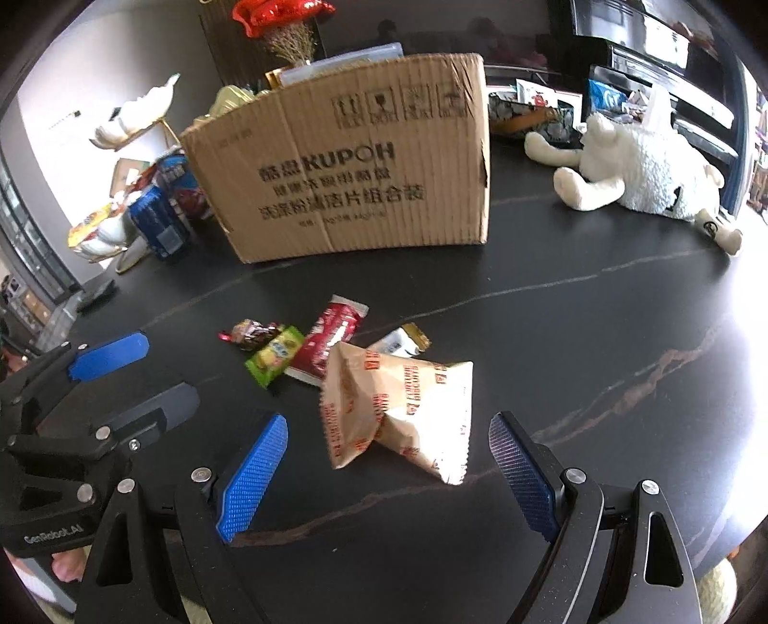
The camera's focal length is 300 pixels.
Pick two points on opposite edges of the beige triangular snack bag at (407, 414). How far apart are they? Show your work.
Real size ≈ 8.1 cm
Opposite edges: (319, 402), (471, 423)
Size in the image = √((471 − 319)² + (423 − 402)²) = 153 px
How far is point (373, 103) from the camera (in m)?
0.143
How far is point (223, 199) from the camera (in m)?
0.208
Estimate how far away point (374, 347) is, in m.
0.184
